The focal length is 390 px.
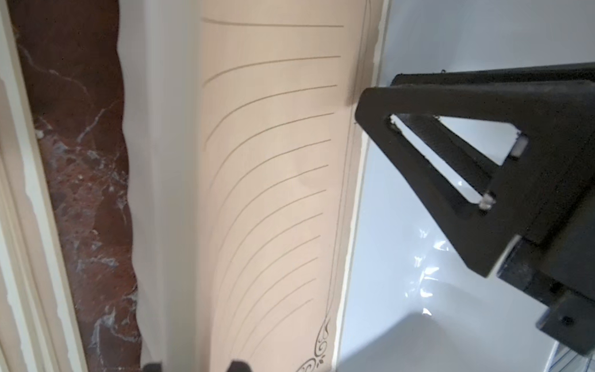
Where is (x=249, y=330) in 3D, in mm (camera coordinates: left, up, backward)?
(25, -67, -194)

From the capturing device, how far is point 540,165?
0.494 feet

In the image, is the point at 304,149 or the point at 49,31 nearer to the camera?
the point at 49,31

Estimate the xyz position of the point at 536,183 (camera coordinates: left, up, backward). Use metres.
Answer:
(-0.075, 0.002, -0.153)

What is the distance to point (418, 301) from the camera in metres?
0.312

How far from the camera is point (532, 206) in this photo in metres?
0.155

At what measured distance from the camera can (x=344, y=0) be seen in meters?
0.173

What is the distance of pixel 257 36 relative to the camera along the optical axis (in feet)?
0.476

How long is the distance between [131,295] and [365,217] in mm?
137

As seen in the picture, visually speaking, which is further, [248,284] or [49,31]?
[248,284]

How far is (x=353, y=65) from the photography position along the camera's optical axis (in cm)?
19.0

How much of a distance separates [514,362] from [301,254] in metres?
0.167

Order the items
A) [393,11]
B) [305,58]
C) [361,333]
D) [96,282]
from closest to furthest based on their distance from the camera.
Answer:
[96,282]
[305,58]
[393,11]
[361,333]

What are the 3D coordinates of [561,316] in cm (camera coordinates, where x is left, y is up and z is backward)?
(-8.0, -3.8, -15.2)

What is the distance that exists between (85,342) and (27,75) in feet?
0.339

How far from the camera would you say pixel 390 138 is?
0.183 metres

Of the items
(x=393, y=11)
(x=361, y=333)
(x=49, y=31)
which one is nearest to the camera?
(x=49, y=31)

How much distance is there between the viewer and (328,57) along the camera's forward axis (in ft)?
0.578

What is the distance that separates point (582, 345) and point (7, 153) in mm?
187

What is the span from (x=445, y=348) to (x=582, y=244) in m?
0.181

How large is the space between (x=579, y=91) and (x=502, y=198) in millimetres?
38

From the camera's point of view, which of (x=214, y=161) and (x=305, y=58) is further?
(x=305, y=58)

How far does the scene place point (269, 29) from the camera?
0.149m
